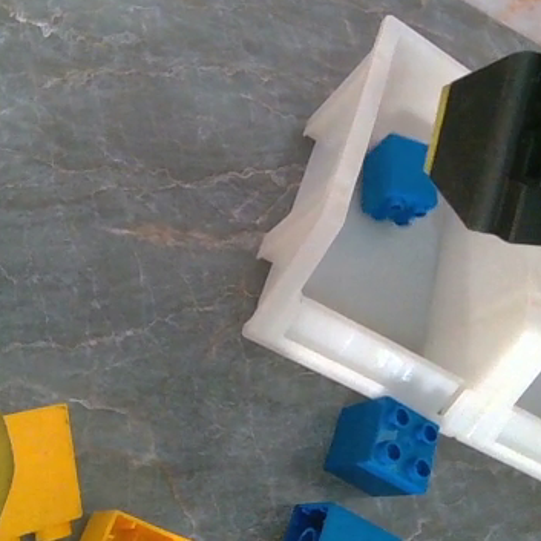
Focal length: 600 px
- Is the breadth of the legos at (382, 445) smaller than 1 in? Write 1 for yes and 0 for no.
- 0
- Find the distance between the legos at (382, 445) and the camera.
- Estimated at 10.1 in.
